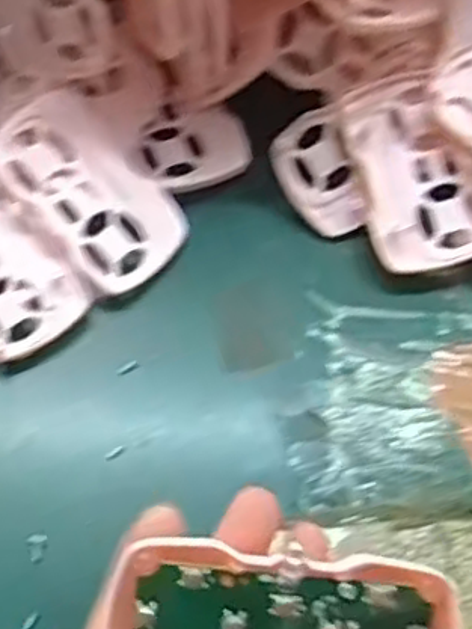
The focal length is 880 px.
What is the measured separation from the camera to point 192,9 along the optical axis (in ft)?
1.292

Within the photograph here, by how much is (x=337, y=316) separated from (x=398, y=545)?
11.8 cm

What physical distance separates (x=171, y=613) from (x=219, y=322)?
0.210m

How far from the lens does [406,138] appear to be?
43.3 centimetres

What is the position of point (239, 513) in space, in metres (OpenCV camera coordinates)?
(0.001, 0.053, 0.232)

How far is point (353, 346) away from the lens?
0.408 m

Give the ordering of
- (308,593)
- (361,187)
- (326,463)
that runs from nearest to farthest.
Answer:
1. (308,593)
2. (326,463)
3. (361,187)

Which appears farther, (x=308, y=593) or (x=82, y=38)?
(x=82, y=38)

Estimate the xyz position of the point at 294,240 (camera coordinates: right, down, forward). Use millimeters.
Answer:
(26, -32, 431)

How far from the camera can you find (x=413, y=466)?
0.381 metres

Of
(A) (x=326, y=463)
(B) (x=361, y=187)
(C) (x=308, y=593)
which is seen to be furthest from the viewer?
(B) (x=361, y=187)

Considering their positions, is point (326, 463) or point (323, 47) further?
point (323, 47)

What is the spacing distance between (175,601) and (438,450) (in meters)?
0.202

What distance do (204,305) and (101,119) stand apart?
0.316 ft

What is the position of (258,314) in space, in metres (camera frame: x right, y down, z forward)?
(0.010, 0.001, 0.412)

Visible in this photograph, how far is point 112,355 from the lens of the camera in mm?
397

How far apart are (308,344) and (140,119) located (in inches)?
5.24

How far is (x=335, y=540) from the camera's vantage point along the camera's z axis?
0.339 m

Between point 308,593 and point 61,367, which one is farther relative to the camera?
point 61,367

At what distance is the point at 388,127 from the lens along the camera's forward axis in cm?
43.4

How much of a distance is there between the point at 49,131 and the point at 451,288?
19.5 centimetres

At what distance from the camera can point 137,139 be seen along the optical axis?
0.433 meters

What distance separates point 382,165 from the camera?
42.7 cm
